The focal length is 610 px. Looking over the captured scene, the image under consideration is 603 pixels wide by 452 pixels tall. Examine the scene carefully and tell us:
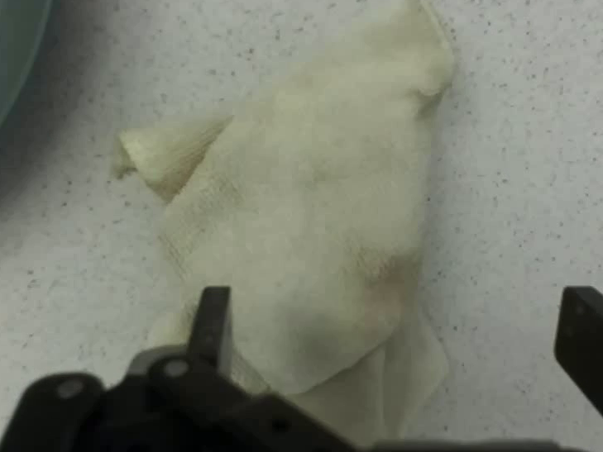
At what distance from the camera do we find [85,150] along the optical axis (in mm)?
229

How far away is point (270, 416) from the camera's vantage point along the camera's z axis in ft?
0.308

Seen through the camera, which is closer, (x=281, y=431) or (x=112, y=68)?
(x=281, y=431)

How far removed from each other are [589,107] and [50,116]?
218mm

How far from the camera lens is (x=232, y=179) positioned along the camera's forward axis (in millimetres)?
208

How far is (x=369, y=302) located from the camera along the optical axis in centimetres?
20.7

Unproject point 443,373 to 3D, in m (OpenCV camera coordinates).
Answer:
(0.065, 0.068, 0.281)

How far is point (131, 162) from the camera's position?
22.6 cm

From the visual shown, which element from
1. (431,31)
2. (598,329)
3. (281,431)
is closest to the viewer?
(281,431)

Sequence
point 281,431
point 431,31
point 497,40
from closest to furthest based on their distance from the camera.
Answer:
point 281,431 → point 431,31 → point 497,40

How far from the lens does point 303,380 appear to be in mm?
206

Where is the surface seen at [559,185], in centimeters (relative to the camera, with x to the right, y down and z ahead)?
(11.2, -1.8, 27.0)

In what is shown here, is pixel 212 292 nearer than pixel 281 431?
No

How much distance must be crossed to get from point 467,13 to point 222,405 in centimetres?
19.4

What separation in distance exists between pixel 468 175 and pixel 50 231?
0.569 ft

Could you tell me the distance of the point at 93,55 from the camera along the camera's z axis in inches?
8.58

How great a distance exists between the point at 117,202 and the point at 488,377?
193 mm

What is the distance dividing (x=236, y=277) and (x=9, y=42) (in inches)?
4.29

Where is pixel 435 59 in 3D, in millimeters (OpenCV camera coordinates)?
(45, -57, 208)

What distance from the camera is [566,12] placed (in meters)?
0.246

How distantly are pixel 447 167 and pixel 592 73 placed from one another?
2.79 inches

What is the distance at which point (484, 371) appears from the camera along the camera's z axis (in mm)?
296

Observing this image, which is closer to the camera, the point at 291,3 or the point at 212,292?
the point at 212,292
